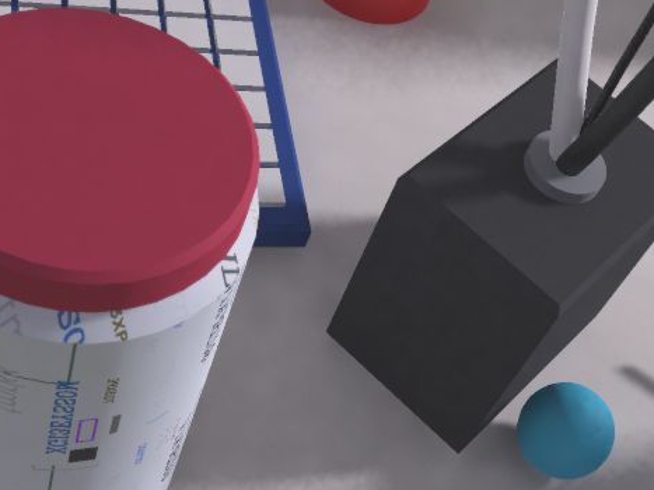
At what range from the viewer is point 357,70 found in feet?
1.766

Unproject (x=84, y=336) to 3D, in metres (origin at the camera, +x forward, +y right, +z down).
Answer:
(0.276, -0.053, 0.020)

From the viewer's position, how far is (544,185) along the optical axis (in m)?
0.390

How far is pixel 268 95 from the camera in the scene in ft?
1.631

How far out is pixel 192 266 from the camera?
0.276 metres

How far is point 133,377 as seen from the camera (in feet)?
0.969

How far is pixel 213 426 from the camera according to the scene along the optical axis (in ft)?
1.383

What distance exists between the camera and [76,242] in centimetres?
26.7

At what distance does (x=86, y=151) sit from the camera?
0.282m

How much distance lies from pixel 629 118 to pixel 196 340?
14.4 centimetres

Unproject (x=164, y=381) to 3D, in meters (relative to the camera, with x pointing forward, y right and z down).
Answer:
(0.307, -0.039, 0.033)

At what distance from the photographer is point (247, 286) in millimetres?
458

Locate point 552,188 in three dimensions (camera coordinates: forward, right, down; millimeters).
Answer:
(389, 69, -17)
